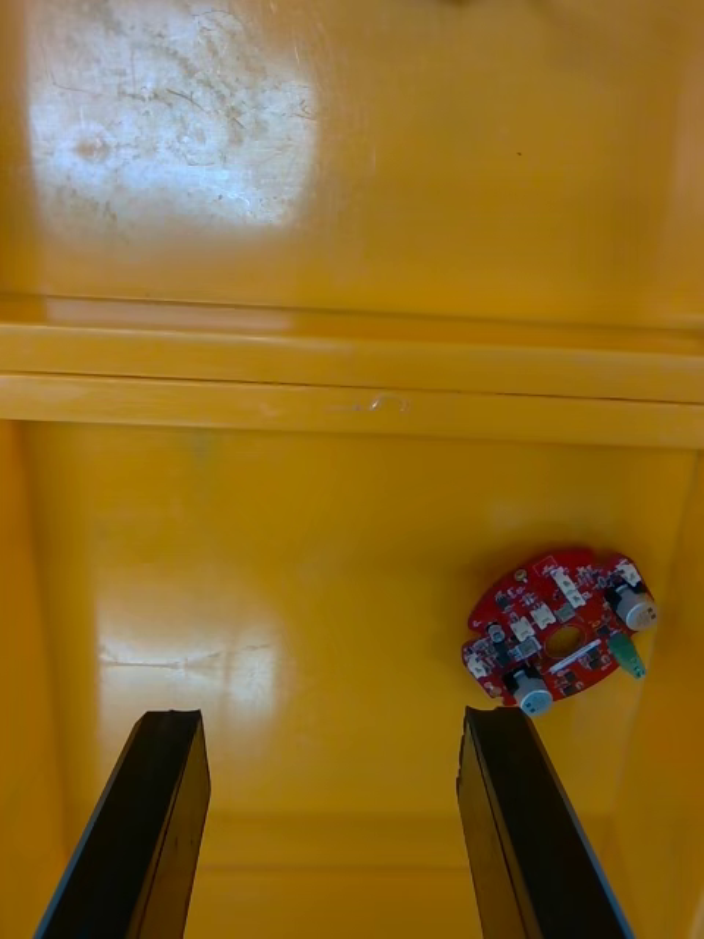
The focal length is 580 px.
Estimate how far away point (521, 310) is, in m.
0.238
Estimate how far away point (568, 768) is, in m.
0.307
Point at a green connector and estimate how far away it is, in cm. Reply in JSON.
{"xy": [622, 647], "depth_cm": 27.2}
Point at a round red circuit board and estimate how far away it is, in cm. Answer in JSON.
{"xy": [561, 618], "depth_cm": 26.6}
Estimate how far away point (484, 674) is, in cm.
26.7
